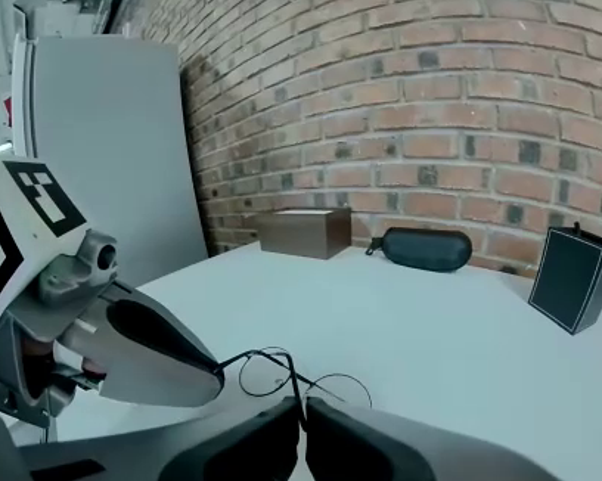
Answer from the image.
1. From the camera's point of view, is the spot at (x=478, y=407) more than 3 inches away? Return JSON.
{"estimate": true}
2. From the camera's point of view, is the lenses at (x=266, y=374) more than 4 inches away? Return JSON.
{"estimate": true}
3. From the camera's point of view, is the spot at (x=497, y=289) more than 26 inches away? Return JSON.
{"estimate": false}
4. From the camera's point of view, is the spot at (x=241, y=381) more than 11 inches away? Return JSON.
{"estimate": false}
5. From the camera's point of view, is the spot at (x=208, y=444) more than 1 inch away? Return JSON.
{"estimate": true}
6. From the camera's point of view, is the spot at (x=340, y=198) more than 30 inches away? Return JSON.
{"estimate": false}
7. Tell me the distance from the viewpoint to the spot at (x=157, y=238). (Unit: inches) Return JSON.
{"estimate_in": 27.2}
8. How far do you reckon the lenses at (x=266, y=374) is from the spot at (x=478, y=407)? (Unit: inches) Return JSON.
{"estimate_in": 7.7}
